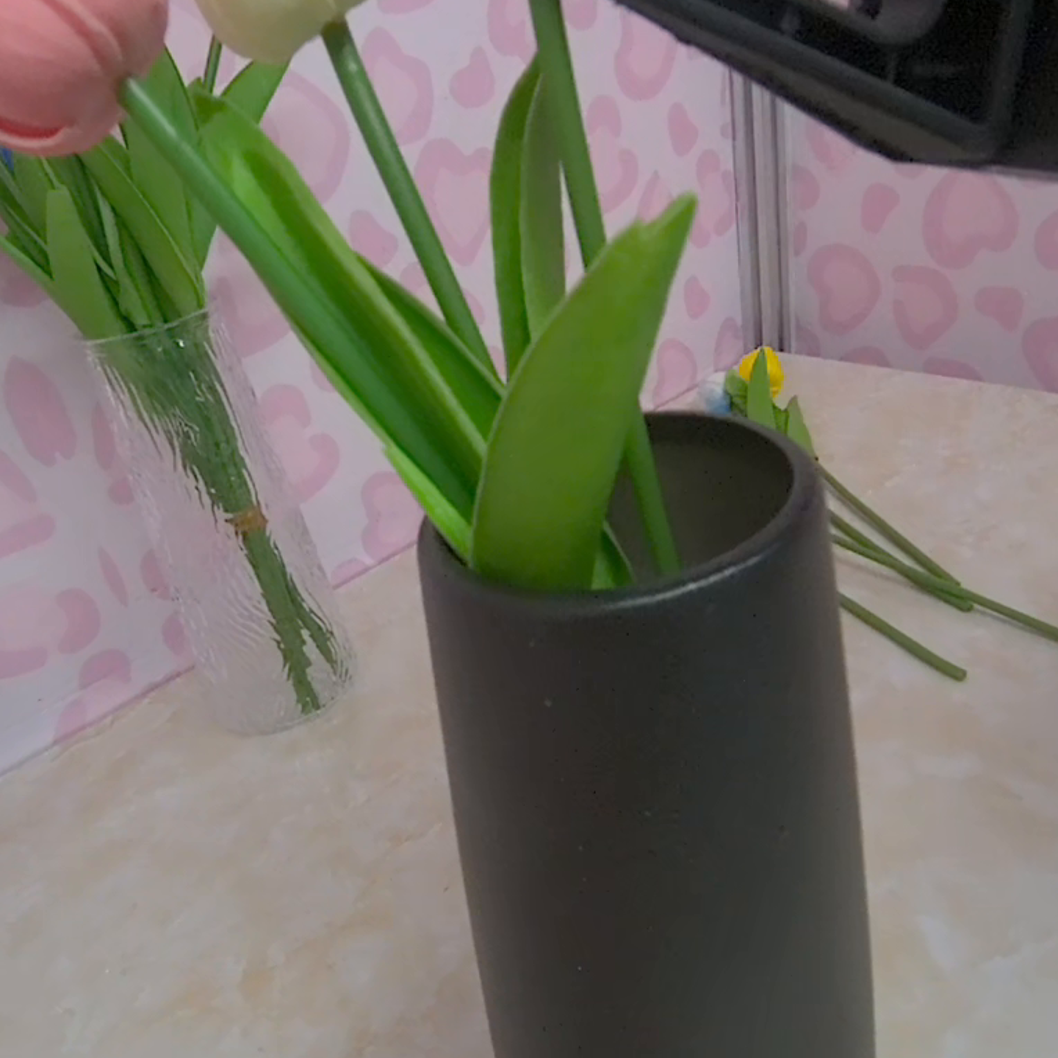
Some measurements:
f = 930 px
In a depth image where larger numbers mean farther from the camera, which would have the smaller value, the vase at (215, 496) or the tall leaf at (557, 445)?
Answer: The tall leaf
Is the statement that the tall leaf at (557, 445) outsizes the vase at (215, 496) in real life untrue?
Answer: Yes
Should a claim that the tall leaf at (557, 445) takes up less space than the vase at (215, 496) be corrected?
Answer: No
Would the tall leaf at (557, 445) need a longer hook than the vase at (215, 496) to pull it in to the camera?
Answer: No
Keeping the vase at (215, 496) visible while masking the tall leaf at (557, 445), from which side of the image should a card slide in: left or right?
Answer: Right
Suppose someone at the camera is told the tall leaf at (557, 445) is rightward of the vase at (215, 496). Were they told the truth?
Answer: Yes
